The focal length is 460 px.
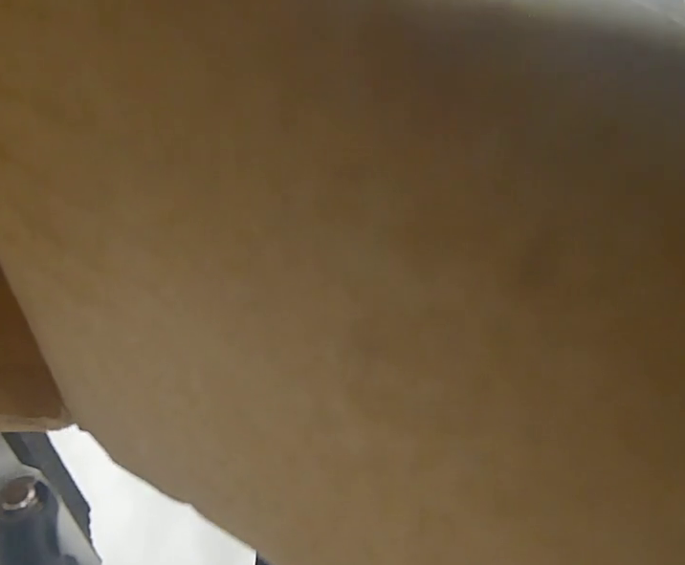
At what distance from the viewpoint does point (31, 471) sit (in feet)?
0.24

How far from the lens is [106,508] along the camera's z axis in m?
0.28

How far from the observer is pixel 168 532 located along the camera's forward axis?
1.021 ft

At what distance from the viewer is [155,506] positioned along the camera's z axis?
31.3 cm
